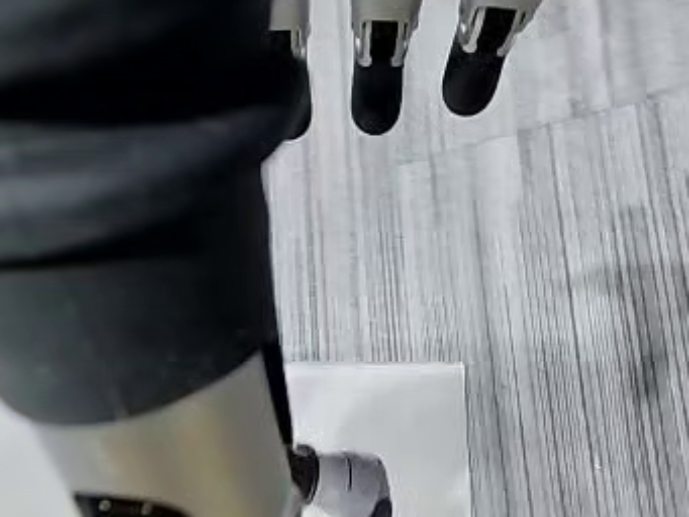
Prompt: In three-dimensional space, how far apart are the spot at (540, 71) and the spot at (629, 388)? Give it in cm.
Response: Approx. 31.6 centimetres.

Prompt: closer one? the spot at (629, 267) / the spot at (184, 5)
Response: The spot at (184, 5).

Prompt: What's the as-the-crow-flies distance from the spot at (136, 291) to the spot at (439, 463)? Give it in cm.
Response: Approx. 55.4 centimetres.

